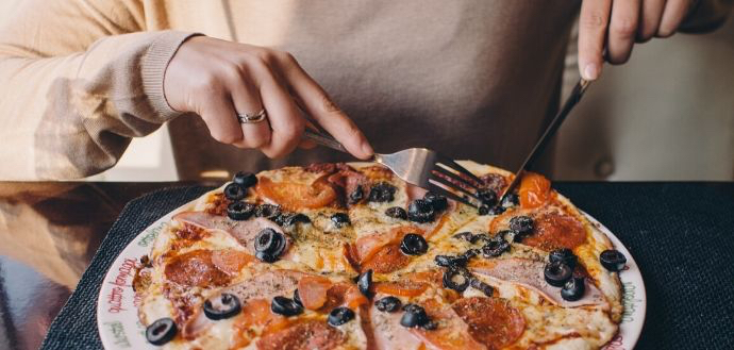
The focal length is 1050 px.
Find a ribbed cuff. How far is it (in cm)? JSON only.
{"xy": [159, 70], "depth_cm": 67.6}
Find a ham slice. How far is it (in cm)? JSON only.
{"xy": [536, 281], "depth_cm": 63.0}
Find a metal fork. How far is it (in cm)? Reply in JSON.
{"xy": [420, 169], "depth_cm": 69.7}
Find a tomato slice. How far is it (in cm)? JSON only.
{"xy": [297, 194], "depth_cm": 71.0}
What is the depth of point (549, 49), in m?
0.898
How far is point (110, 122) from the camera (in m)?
0.726
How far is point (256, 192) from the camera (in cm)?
72.0
